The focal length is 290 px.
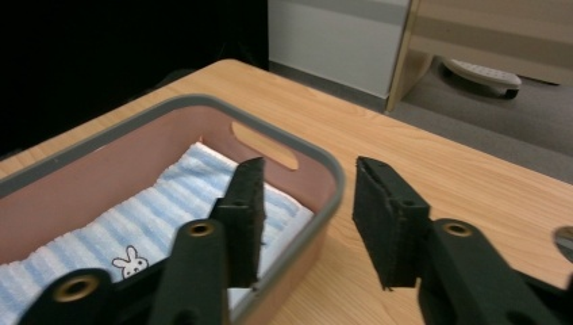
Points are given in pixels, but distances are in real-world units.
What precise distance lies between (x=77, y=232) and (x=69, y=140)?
183mm

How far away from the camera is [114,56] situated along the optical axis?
1.154m

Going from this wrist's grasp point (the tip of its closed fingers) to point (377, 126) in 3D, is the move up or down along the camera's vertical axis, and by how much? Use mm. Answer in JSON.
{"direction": "up", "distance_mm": 54}

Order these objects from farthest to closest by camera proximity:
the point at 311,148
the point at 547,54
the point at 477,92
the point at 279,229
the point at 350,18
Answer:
the point at 477,92, the point at 350,18, the point at 547,54, the point at 279,229, the point at 311,148

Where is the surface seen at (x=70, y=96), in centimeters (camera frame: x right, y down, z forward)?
(-82.7, -25.1, 112.2)

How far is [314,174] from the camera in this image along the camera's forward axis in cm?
23.0

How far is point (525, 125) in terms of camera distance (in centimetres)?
132.9

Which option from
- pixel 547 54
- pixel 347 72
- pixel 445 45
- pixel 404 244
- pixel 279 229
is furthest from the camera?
pixel 347 72

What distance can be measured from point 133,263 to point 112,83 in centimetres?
120.4

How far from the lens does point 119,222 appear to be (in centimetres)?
26.3

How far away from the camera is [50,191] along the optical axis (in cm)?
22.8

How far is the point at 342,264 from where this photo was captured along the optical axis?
9.78 inches

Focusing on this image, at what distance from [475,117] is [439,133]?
23.6cm

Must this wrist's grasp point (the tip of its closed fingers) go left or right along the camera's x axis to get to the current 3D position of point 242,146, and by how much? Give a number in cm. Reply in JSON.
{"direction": "left", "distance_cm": 5.1}

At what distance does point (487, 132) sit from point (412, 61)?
1.496ft

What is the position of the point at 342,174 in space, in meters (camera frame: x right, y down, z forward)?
(0.039, 0.008, 0.202)

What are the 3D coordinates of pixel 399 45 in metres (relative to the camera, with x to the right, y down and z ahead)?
(0.474, -0.487, 1.222)

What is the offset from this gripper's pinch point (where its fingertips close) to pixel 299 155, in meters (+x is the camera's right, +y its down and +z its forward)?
(0.002, -0.012, 0.122)

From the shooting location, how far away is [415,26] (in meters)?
1.160

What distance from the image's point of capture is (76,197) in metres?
0.245

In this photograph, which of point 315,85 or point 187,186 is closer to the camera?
point 187,186

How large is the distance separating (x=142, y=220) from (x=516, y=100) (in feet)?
5.919

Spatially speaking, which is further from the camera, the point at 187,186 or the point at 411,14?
the point at 411,14

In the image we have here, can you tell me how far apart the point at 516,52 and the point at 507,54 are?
0.087 ft

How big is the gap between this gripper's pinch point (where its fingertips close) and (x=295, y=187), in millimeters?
142

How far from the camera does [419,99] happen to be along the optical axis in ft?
4.916
